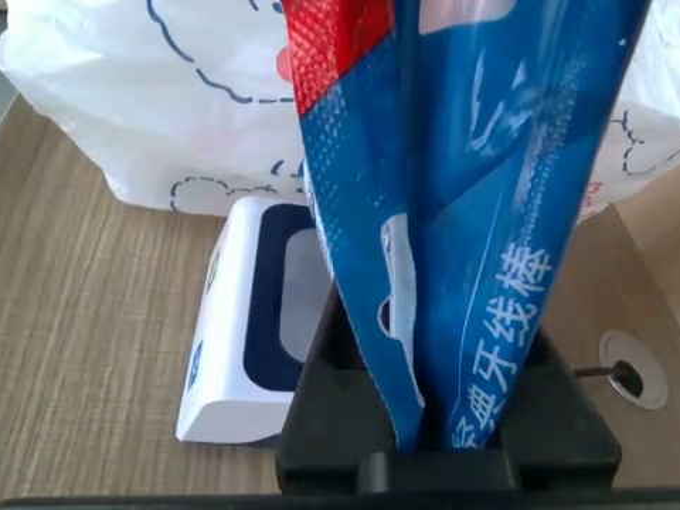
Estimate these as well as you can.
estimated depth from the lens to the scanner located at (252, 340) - 157 mm.
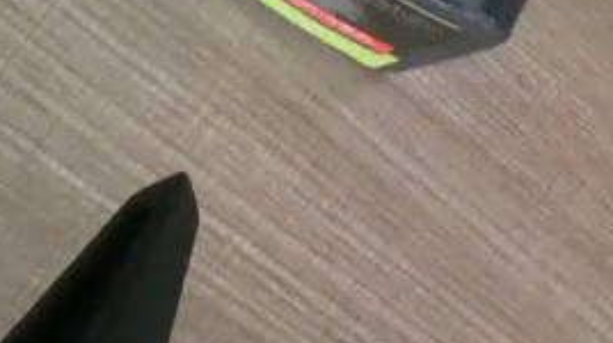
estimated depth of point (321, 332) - 224 mm.
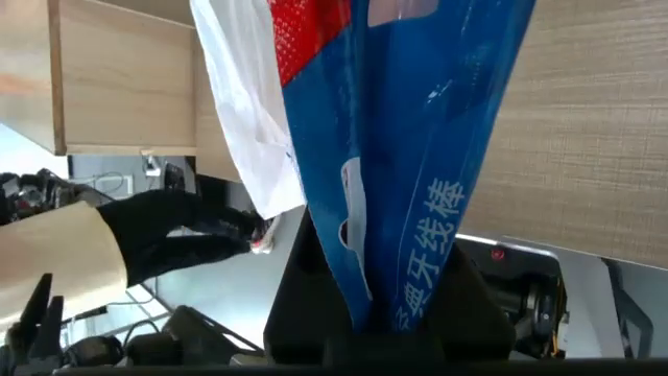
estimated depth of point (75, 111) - 647 mm.
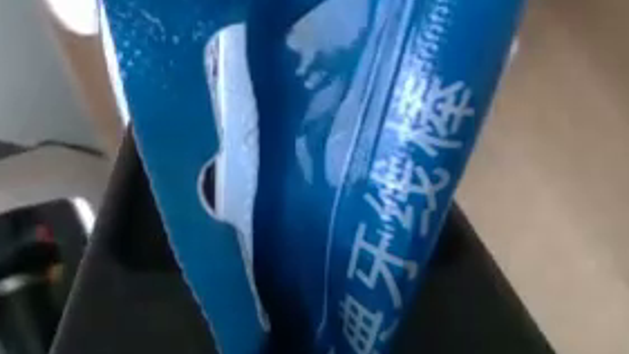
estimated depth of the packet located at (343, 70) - 65 mm.
